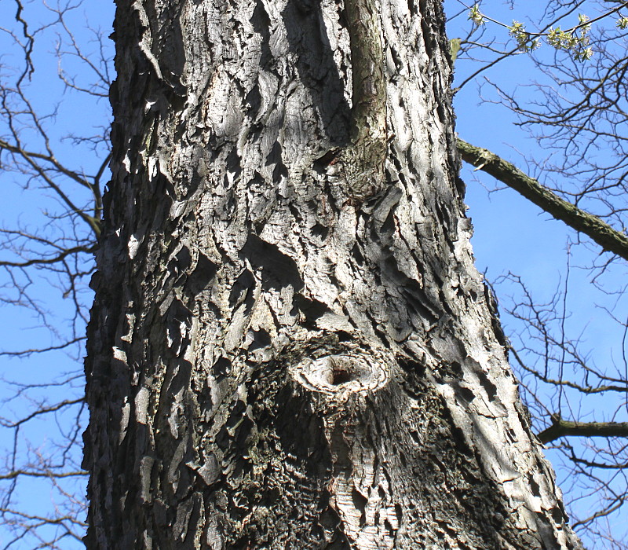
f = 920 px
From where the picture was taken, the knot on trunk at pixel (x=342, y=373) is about 134 cm away.
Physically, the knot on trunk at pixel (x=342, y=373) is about 14 cm in length.
